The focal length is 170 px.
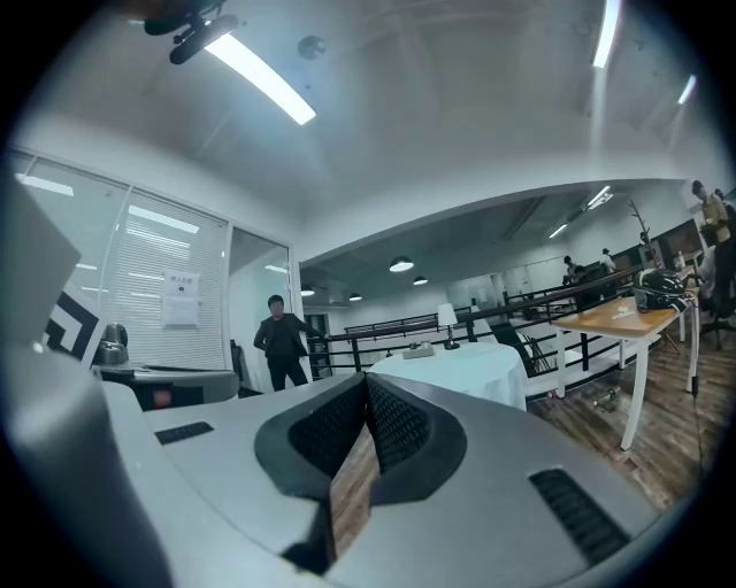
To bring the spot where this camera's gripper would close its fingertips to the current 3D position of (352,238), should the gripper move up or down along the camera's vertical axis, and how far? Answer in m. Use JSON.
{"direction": "up", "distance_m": 0.737}

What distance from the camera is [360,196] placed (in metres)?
2.216

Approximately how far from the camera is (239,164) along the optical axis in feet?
5.652

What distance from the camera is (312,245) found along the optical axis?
8.057 ft

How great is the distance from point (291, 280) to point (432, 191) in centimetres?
212.2

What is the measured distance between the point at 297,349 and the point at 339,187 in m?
2.355

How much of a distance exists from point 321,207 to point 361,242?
3.194ft

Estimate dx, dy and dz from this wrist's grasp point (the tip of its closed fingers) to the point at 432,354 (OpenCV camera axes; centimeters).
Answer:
(49.5, 41.9, 112.0)

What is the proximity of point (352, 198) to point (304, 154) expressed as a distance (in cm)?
103.7

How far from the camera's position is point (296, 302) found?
7.389ft

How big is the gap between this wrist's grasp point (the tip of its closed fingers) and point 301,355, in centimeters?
215.9

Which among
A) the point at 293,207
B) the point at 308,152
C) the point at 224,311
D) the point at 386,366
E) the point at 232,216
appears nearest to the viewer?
the point at 386,366

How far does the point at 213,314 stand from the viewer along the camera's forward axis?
1297 millimetres

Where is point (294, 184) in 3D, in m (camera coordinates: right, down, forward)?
(-1.238, -1.824, 2.552)

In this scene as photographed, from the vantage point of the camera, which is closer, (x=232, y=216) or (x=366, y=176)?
(x=232, y=216)

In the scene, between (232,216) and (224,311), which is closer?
(224,311)

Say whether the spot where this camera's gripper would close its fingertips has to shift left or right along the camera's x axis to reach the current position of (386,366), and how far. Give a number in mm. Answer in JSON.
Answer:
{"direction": "right", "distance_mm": 143}

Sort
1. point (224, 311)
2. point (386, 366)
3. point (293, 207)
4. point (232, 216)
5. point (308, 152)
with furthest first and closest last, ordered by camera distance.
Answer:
1. point (293, 207)
2. point (308, 152)
3. point (232, 216)
4. point (224, 311)
5. point (386, 366)

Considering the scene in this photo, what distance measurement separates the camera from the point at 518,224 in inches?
165.71

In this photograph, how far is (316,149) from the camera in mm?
2051

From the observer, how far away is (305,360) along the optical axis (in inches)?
84.36

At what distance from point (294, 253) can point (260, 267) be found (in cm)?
53.8

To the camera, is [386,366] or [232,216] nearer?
[386,366]

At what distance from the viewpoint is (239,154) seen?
164.9 centimetres

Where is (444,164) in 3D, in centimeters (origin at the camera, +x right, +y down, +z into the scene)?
(93.7, -156.2, 175.9)

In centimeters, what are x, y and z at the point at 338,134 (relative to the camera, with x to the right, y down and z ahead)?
(-40.1, -214.4, 188.3)

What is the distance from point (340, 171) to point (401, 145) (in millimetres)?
1005
